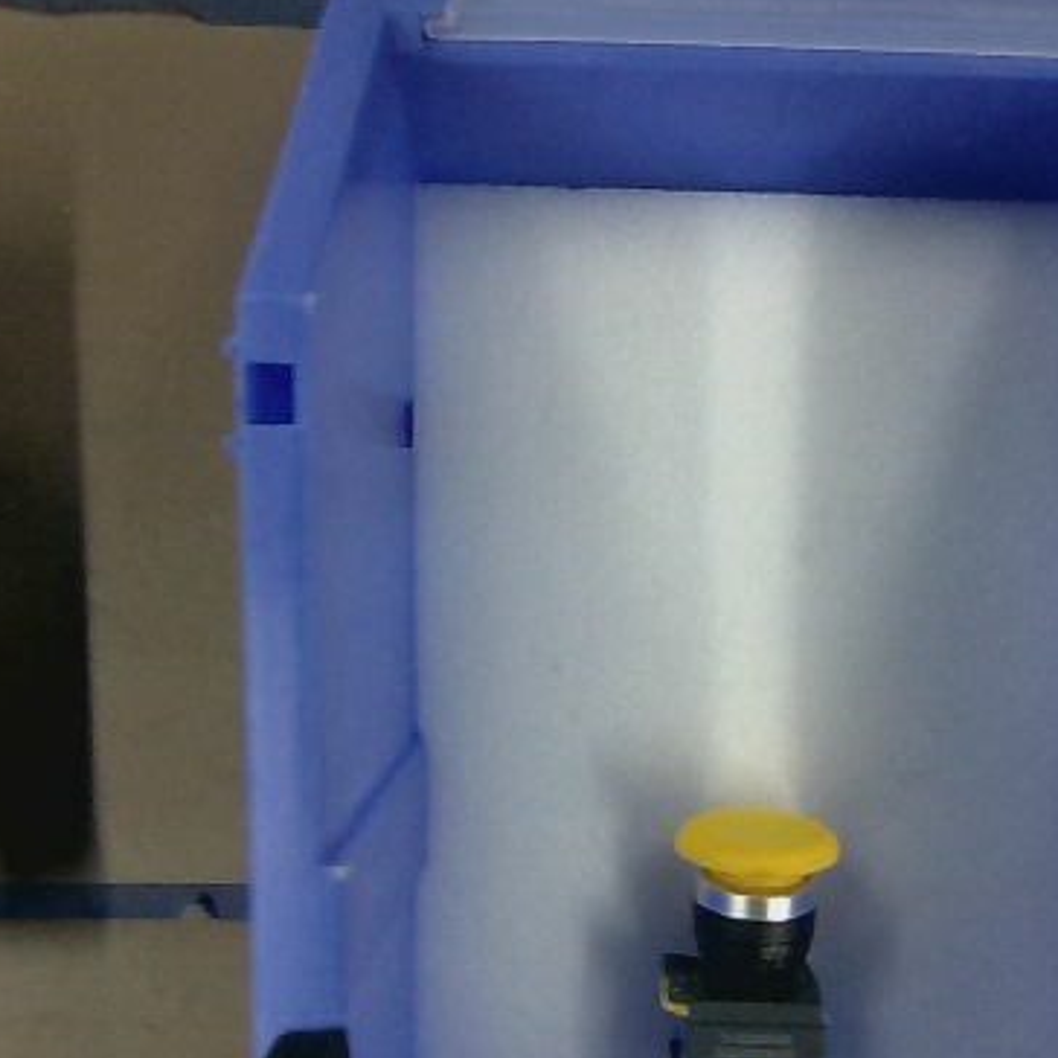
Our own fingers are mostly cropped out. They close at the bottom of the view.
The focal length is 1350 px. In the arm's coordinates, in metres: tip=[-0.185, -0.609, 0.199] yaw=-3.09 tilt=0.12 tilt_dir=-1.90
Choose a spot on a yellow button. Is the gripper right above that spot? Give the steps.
Yellow button: pixel (751, 847)
Going straight down, the gripper lands at: (674, 797)
Gap right in the image ≈ 0.017 m
Gap up in the image ≈ -0.009 m
Image right, in the arm's axes = (cos(yaw), sin(yaw)) = (cos(-3.09), sin(-3.09)) = (-0.999, -0.052)
Image up, in the arm's axes = (-sin(yaw), cos(yaw)) = (0.052, -0.999)
Move = gap right * image right + gap up * image up = 0.017 * (-0.999, -0.052) + (-0.009) * (0.052, -0.999) = (-0.017, 0.008) m
Target = tip + move = (-0.185, -0.609) + (-0.017, 0.008) = (-0.202, -0.601) m
Length of the move = sqrt((-0.017)^2 + 0.008^2) = 0.019 m
Lined up (within 0.02 m)? 0.019 < 0.02, so yes
